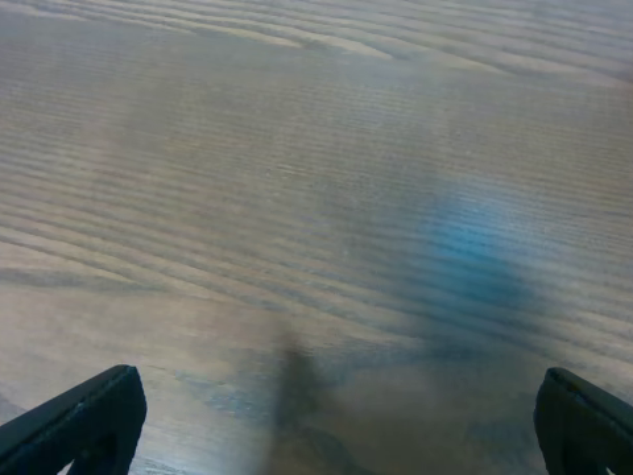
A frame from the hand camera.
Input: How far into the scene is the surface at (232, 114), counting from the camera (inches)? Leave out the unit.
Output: 10.2
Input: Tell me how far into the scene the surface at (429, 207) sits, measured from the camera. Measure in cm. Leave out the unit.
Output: 21.7
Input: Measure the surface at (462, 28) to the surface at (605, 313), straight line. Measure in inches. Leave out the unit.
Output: 8.2
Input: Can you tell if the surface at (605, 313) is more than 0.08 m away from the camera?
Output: Yes.
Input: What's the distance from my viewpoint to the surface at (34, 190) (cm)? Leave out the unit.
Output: 23.7
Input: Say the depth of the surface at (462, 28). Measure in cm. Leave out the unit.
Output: 28.9
